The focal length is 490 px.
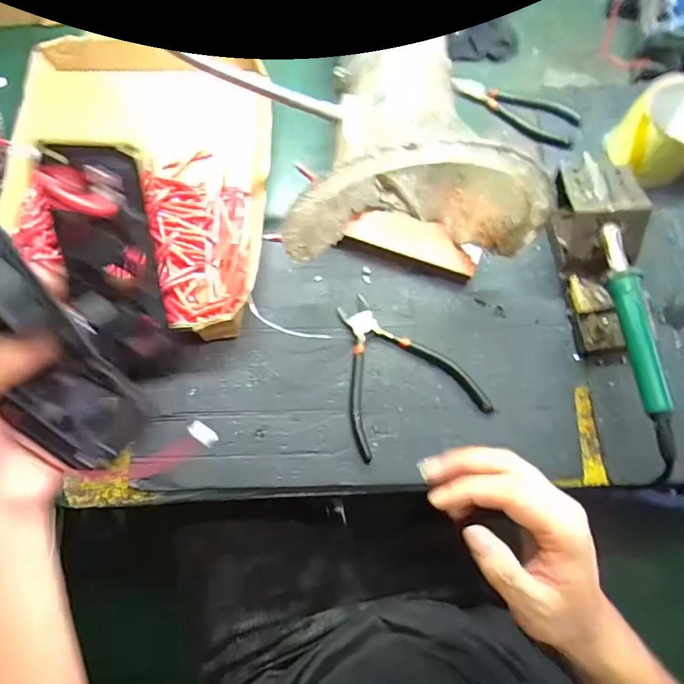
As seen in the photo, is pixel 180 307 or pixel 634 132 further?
pixel 634 132

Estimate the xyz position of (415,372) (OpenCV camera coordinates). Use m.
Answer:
(0.070, 0.029, 0.472)

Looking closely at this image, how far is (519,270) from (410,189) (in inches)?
5.39

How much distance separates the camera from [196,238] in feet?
1.543

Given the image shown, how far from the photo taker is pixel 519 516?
0.990ft

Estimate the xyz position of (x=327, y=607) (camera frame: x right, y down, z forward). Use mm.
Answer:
(-14, 269, 502)

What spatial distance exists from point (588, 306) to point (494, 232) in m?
0.122

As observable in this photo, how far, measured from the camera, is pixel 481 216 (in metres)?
0.462

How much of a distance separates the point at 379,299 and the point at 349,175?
0.569 feet

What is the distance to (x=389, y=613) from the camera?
47.1cm

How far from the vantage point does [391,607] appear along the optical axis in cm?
48.4

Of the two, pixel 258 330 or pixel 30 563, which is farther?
pixel 258 330

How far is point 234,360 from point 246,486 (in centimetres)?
11.6

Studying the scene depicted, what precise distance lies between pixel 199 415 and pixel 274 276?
15.1 cm

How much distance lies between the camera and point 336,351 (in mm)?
473

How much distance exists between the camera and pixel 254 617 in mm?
504

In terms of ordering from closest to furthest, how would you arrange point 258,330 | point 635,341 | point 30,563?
point 30,563 < point 635,341 < point 258,330

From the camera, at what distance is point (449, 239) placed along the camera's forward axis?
19.51 inches

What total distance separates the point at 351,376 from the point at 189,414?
0.152 m

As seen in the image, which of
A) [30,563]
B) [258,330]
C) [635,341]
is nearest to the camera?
[30,563]

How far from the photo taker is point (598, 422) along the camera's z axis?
0.471 meters

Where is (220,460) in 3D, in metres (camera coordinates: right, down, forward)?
(-0.109, 0.106, 0.442)

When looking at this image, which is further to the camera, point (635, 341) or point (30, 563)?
point (635, 341)
